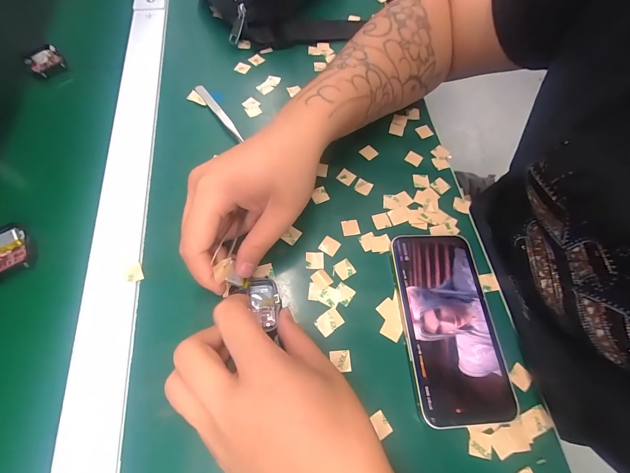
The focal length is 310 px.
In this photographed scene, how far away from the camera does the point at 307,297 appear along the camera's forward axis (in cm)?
25.2

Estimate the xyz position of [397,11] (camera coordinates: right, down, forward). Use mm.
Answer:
(76, -208, 287)

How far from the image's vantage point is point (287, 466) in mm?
153

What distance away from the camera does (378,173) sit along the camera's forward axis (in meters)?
0.311

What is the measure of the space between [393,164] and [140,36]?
0.363 m

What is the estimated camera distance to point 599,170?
194 millimetres

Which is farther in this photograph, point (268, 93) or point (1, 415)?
point (1, 415)

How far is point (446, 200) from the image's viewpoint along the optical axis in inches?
11.98

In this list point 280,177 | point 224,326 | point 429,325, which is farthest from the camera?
point 429,325

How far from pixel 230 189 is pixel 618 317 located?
25.6cm

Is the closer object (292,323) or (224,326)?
(224,326)

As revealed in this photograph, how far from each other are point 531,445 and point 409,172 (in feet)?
0.786

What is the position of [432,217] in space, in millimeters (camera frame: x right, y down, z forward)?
(111, -18, 292)

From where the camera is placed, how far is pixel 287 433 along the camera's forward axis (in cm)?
15.3

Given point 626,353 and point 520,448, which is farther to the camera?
point 520,448

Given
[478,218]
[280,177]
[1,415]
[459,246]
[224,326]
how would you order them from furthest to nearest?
[1,415]
[478,218]
[459,246]
[280,177]
[224,326]

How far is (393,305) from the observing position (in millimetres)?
253

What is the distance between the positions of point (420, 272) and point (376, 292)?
0.132 feet

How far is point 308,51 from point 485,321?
0.361m

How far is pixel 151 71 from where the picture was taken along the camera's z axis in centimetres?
42.2

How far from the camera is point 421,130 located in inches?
13.51

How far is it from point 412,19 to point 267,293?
0.907 ft

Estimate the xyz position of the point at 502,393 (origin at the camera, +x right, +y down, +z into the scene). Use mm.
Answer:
(134, 112, 223)
